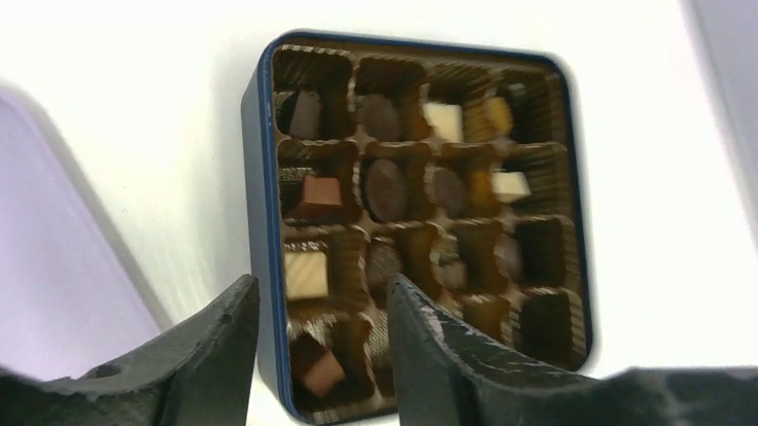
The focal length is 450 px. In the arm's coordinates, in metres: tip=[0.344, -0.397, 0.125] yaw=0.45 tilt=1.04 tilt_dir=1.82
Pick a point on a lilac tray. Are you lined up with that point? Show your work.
Lilac tray: at (13, 293)
Spot straight below the gripper: (284, 283)
Gap right in the picture ~ -0.118 m
Gap up in the picture ~ -0.004 m
Picture right, in the arm's axes = (cos(yaw), sin(yaw)) = (cos(0.45), sin(0.45)) = (0.900, 0.435)
Picture up, in the arm's axes = (-sin(yaw), cos(yaw)) = (-0.435, 0.900)
Move = gap right * picture right + gap up * picture up = -0.118 * (0.900, 0.435) + (-0.004) * (-0.435, 0.900) = (-0.104, -0.055) m
New position = tip + move = (0.344, -0.397) + (-0.104, -0.055) = (0.240, -0.452) m
Distance to move = sqrt((-0.104)**2 + (-0.055)**2) = 0.118 m
Lined up (within 0.02 m)? 0.118 >= 0.02, so no
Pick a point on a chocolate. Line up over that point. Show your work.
Chocolate: at (383, 180)
Spot straight below the gripper: (284, 283)
Gap right in the picture ~ 0.061 m
Gap up in the picture ~ 0.056 m
Picture right, in the arm's axes = (cos(yaw), sin(yaw)) = (cos(0.45), sin(0.45)) = (0.900, 0.435)
Picture up, in the arm's axes = (-sin(yaw), cos(yaw)) = (-0.435, 0.900)
Move = gap right * picture right + gap up * picture up = 0.061 * (0.900, 0.435) + 0.056 * (-0.435, 0.900) = (0.031, 0.077) m
New position = tip + move = (0.344, -0.397) + (0.031, 0.077) = (0.375, -0.320) m
Distance to move = sqrt(0.031**2 + 0.077**2) = 0.083 m
Lined up before moving (within 0.02 m)? 0.083 >= 0.02, so no
